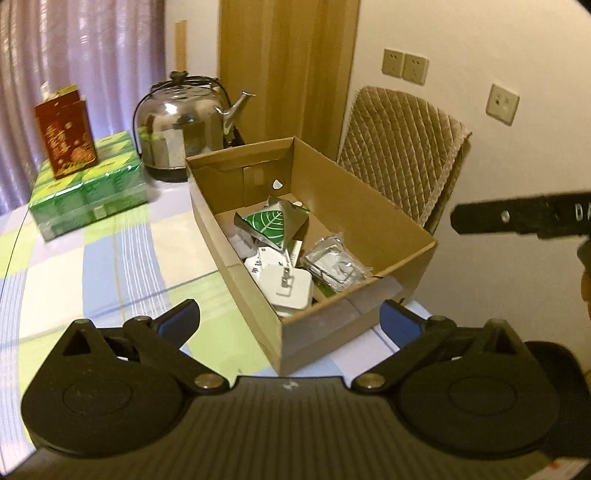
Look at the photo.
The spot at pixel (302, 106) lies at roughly 85.6 cm from the camera.
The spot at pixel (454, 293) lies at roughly 82.5 cm from the camera.
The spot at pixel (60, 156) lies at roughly 38.6 cm from the camera.
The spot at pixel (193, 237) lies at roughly 46.1 cm from the camera.
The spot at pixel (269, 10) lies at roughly 58.0 cm from the camera.
